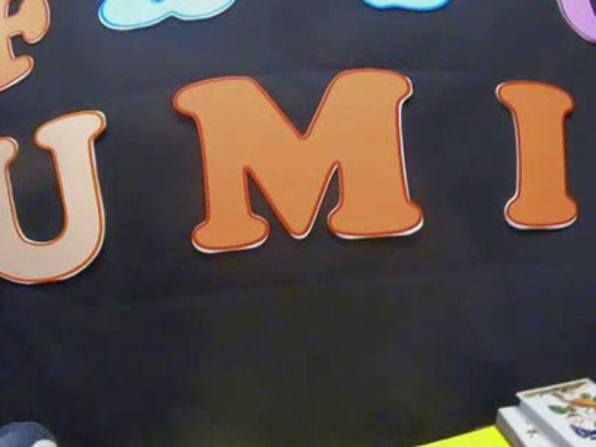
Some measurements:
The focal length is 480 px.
<question>please estimate depth for the spot at (459, 310)
Use centimeters. Reply in plain English.</question>
<answer>I'd estimate 75.1 centimeters.</answer>
<question>In this picture, how far from the camera is the spot at (188, 414)? Use centimeters. Reply in plain English.</question>
<answer>I'd estimate 73.3 centimeters.</answer>
<question>Please tell me the depth of the spot at (402, 319) as seen from the camera. Use centimeters. Reply in plain English.</question>
<answer>74.4 centimeters or so.</answer>
